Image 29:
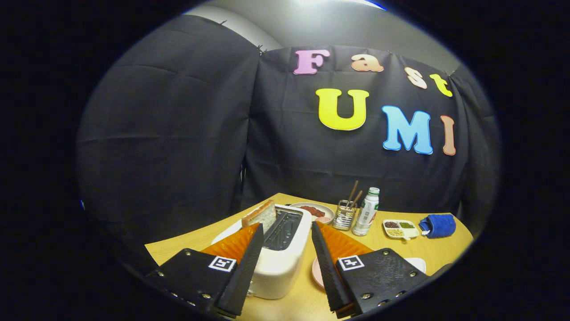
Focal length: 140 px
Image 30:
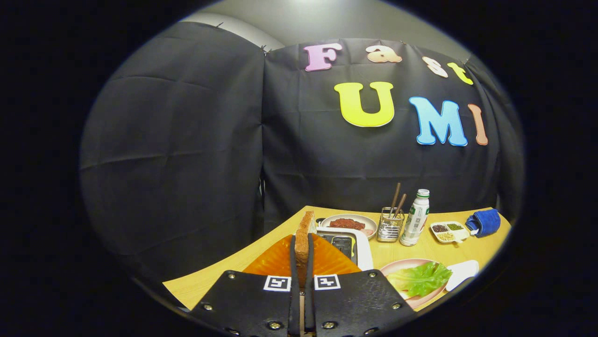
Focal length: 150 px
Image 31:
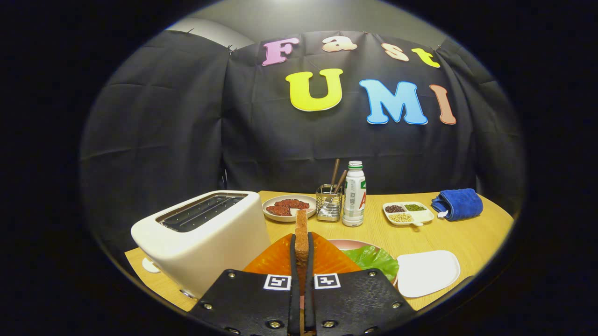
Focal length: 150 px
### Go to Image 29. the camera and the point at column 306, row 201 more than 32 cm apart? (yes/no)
yes

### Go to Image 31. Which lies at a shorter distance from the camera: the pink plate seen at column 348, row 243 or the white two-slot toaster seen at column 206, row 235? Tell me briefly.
The white two-slot toaster is nearer.

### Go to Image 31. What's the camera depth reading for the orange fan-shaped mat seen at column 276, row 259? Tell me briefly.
Depth: 8.8 cm.

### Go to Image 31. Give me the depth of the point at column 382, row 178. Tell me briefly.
The camera is 67.4 cm from the point at column 382, row 178.

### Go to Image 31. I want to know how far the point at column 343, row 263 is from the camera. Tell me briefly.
About 8.0 cm from the camera.

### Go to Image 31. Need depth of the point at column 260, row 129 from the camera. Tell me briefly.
77.1 cm or so.

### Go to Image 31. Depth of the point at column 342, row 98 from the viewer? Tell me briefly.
The camera is 65.8 cm from the point at column 342, row 98.

